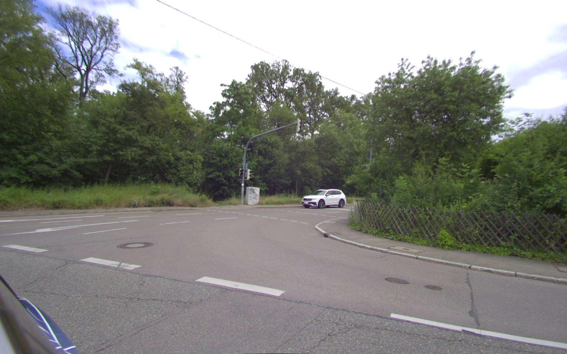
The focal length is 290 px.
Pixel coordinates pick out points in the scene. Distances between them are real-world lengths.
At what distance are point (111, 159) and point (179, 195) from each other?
208 inches

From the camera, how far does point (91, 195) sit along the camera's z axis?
18.3 meters

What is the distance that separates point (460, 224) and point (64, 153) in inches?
927

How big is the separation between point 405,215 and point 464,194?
203 centimetres

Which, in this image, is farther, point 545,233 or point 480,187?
point 480,187

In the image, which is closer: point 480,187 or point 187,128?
point 480,187

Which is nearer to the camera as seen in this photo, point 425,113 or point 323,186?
point 425,113

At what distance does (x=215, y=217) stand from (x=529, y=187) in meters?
12.7

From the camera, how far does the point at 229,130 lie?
32119mm

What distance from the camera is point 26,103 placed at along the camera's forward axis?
67.0 feet

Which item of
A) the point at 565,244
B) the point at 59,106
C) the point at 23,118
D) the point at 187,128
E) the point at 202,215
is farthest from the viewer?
the point at 187,128

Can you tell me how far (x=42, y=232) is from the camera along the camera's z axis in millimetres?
9435

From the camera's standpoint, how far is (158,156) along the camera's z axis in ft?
77.7

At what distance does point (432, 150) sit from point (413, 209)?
4303mm

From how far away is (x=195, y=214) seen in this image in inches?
670

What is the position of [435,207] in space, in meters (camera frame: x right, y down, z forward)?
(4.94, 0.95, 9.29)

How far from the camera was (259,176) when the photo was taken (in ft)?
104

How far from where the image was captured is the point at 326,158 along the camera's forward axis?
4139 cm

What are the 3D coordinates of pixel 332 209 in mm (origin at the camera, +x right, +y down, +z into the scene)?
(4677, 2784, 25617)

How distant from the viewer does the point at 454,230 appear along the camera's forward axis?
8236mm

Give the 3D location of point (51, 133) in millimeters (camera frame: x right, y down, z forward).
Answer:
(-14615, -2637, 18945)

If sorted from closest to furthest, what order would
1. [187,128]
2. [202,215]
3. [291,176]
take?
[202,215] → [187,128] → [291,176]

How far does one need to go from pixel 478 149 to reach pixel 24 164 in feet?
83.4
